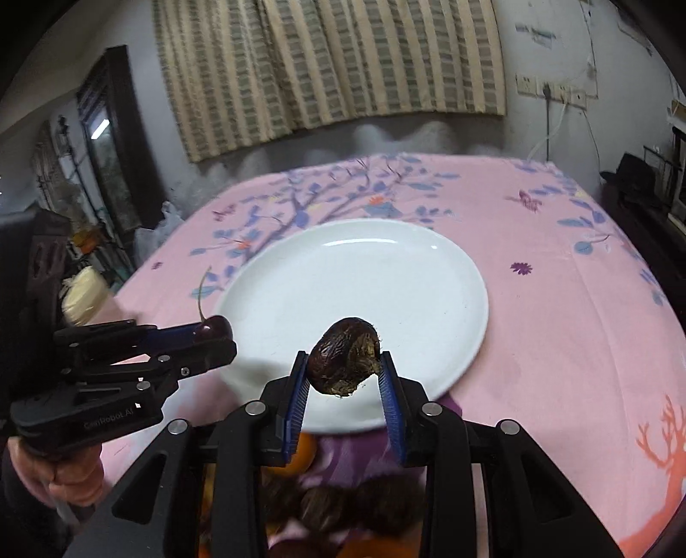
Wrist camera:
Input: Is the separation between the spot at pixel column 313, row 352 and the camera under 5.3 centimetres? Reply YES or NO.
Output: NO
Input: Which is further into the scene, the spot at pixel column 439, row 238 or the spot at pixel column 152, row 244?
Output: spot at pixel column 152, row 244
Input: What's the camera depth reading for the spot at pixel column 294, row 104? Answer in centimetres. Digits only.
Output: 77.4
